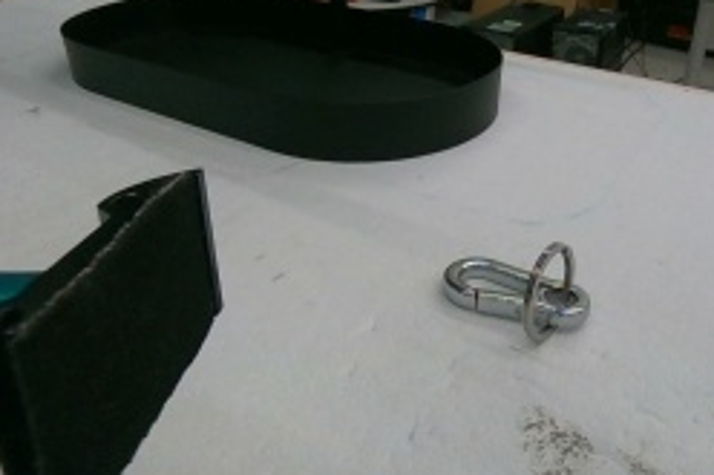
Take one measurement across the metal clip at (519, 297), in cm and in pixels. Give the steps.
Real size ≈ 3.8 cm
Edges: (461, 307), (578, 287)
Apparent size = √((578 - 461)² + (307 - 287)²) = 119 px
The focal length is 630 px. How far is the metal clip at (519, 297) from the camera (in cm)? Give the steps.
Depth = focal length × real size / apparent size = 630 × 3.8 / 119 = 20.1 cm
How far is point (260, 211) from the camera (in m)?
0.25
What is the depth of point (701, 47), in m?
1.74
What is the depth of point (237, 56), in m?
0.43
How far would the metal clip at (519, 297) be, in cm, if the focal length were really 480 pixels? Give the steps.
Depth = focal length × real size / apparent size = 480 × 3.8 / 119 = 15.3 cm
